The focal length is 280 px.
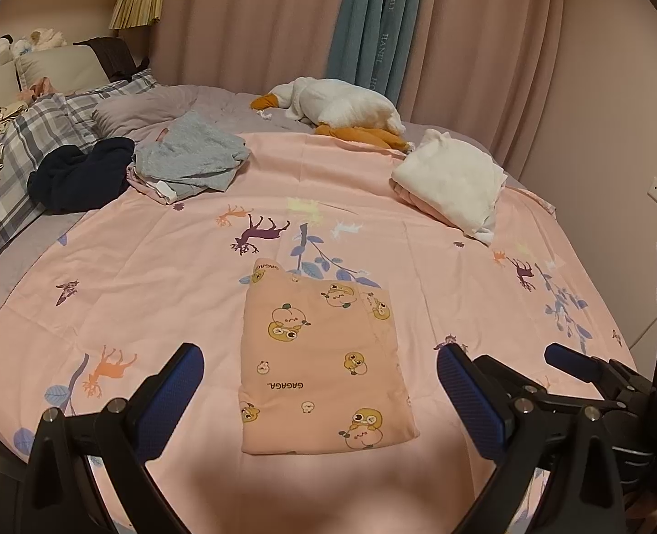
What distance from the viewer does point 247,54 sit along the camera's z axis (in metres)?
1.11

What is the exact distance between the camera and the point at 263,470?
20.6 centimetres

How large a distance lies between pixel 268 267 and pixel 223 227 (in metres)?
0.19

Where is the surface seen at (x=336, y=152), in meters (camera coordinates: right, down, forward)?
(0.023, -0.302, 0.700)

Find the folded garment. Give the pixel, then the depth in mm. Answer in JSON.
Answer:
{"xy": [322, 365], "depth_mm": 287}

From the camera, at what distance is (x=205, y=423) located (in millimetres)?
229

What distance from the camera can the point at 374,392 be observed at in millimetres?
275

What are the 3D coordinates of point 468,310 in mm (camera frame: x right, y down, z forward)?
(235, 74, 427)

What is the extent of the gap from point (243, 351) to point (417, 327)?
9.46 inches

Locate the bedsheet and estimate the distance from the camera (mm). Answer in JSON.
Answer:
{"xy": [163, 287], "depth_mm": 353}

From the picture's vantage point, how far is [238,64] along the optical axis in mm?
1136

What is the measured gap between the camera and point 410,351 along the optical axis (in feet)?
1.14

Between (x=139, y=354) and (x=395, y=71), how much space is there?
1507 mm

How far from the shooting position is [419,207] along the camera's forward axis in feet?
2.17

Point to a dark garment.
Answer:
(81,176)

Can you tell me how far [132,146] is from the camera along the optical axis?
517 millimetres

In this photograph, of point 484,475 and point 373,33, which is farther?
point 373,33

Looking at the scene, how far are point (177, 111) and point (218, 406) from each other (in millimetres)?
1072

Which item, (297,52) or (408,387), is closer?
(408,387)

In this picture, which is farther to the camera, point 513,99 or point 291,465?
point 513,99
